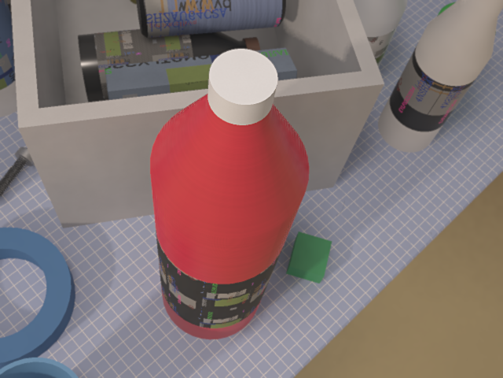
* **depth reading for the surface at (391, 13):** 53.0 centimetres
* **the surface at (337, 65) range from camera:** 50.0 centimetres
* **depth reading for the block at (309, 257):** 54.2 centimetres
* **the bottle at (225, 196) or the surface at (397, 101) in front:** the bottle at (225, 196)
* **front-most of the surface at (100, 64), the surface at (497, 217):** the surface at (100, 64)
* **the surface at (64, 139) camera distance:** 42.4 centimetres
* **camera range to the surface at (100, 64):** 55.8 centimetres
